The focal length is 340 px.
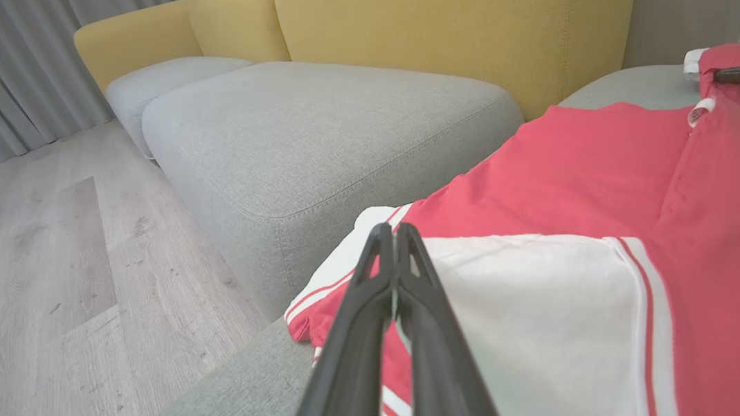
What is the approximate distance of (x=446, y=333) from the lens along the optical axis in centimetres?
6.6

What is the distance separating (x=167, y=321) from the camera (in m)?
0.784

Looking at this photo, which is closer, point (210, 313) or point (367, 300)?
point (367, 300)

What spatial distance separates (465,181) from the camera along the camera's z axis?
1.023ft

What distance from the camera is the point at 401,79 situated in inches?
27.57

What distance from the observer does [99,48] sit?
211.4 centimetres

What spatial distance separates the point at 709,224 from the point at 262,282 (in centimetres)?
44.7

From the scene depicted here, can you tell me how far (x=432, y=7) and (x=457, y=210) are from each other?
64.6 cm

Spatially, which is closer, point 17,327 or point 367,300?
point 367,300

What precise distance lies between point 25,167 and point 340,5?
8.034 ft

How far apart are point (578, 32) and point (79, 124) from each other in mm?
3399

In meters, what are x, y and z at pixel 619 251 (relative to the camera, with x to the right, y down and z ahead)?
(0.123, 0.022, 0.157)

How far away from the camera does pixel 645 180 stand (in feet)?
0.795

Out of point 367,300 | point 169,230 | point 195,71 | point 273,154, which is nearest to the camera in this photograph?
point 367,300

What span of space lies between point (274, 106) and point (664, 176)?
0.639 m

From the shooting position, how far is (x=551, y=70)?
614 millimetres

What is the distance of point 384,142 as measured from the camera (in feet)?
1.633

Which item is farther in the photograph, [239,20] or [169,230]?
[239,20]

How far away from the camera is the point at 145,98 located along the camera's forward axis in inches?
51.35

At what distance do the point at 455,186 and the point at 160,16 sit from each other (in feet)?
8.408

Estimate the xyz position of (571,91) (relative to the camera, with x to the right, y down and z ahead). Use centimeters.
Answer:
(39.4, -23.0, 62.8)

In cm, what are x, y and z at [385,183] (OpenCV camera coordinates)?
(2.2, -3.4, 46.7)

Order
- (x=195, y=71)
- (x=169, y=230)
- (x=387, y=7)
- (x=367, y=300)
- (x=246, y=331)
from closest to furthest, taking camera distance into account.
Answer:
(x=367, y=300), (x=246, y=331), (x=387, y=7), (x=169, y=230), (x=195, y=71)
